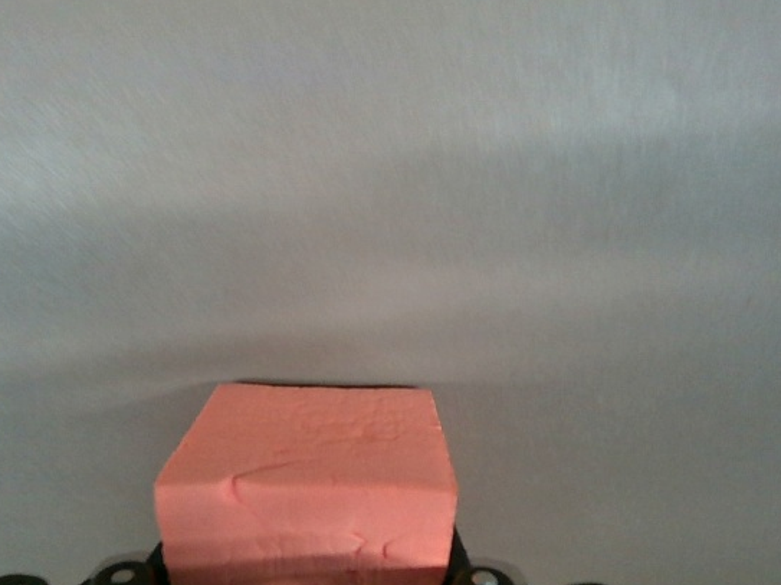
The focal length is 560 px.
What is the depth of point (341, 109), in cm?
14.8
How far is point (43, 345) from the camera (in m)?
0.165
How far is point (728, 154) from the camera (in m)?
0.151
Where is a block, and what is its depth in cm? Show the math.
Pixel: (307, 500)
Endpoints: (160, 528), (452, 528)
Size in pixels = 452 - 160 = 292 px
True size ≈ 6.1 cm
Depth = focal length * true size / size in pixels = 560 * 6.1 / 292 = 11.7 cm
